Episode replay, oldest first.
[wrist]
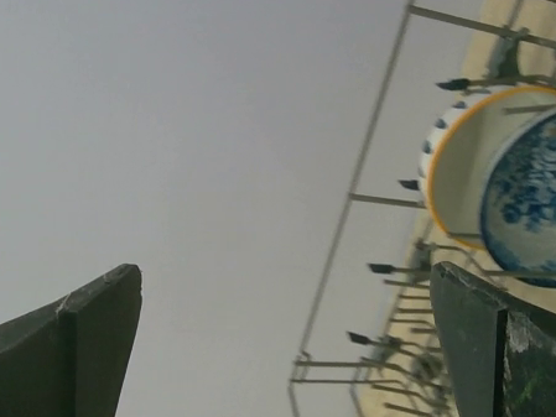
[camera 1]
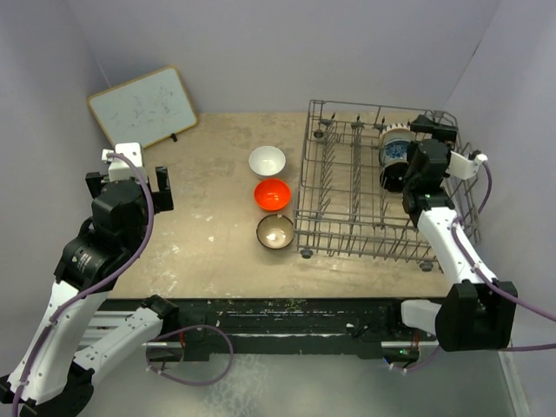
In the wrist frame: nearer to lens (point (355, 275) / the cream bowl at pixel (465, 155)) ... The cream bowl at pixel (465, 155).
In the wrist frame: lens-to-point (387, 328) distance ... 63.6 cm.
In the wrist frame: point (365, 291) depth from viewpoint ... 61.7 cm.
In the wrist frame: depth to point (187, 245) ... 54.5 cm.
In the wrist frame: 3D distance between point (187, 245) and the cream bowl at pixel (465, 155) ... 32.7 cm.
